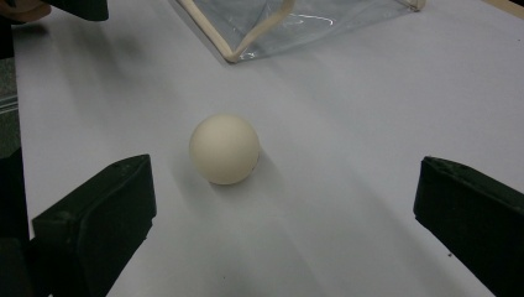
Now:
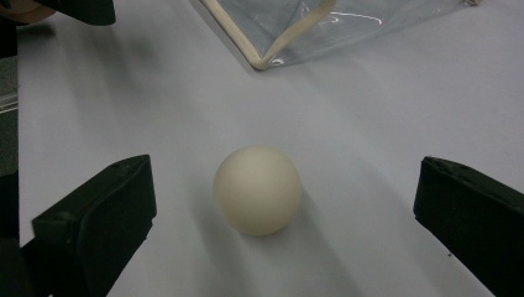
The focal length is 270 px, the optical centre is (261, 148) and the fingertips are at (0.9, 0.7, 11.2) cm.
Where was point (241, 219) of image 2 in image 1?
[211, 170]
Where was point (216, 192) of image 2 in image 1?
[192, 152]
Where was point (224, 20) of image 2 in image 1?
[201, 21]
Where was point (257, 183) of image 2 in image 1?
[223, 141]
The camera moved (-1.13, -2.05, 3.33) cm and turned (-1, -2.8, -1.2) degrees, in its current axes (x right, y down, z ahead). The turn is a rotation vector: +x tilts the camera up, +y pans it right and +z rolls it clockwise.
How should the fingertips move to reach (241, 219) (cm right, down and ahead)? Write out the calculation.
In image 1: (211, 170)
Lens distortion: small
Without the rotation = (211, 170) rotated by (1, 2.8, 1.2) degrees = (224, 164)
Parallax in y = 164 − 219 = -55 px
Pixels from centre = 164 − 148 = 16 px
Depth = (focal length × move down − pixels from centre × move ahead) ÷ parallax = (270 × (-2.05) − 16 × 3.33) ÷ (-55) = (-553.5 − 53.28) ÷ (-55) = -606.78 ÷ (-55) = 11.0 cm
Right of the camera = (x − centre x) × depth ÷ focal length = (241 − 261) × 11.0 ÷ 270 = -0.8 cm
Down from the camera = (y − centre y) × depth ÷ focal length = (219 − 148) × 11.0 ÷ 270 = 2.9 cm
From the fingertips = (right, down, depth) − fingertips = (-0.8, 2.9, 11.0) − (0.9, 0.7, 11.2) = (-1.7, 2.2, -0.2) cm
Between the fingers? no
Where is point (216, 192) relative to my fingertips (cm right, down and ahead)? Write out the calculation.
In image 1: (192, 152)
Lens distortion: small
Without the rotation = (192, 152) rotated by (1, 2.8, 1.2) degrees = (206, 146)
Parallax in y = 146 − 192 = -46 px
Pixels from centre = 146 − 148 = -2 px
Depth = (focal length × move down − pixels from centre × move ahead) ÷ parallax = (270 × (-2.05) − (-2) × 3.33) ÷ (-46) = (-553.5 − (-6.66)) ÷ (-46) = -546.84 ÷ (-46) = 11.9 cm
Right of the camera = (x − centre x) × depth ÷ focal length = (216 − 261) × 11.9 ÷ 270 = -2.0 cm
Down from the camera = (y − centre y) × depth ÷ focal length = (192 − 148) × 11.9 ÷ 270 = 1.9 cm
From the fingertips = (right, down, depth) − fingertips = (-2.0, 1.9, 11.9) − (0.9, 0.7, 11.2) = (-2.9, 1.2, 0.7) cm
Between the fingers? maybe
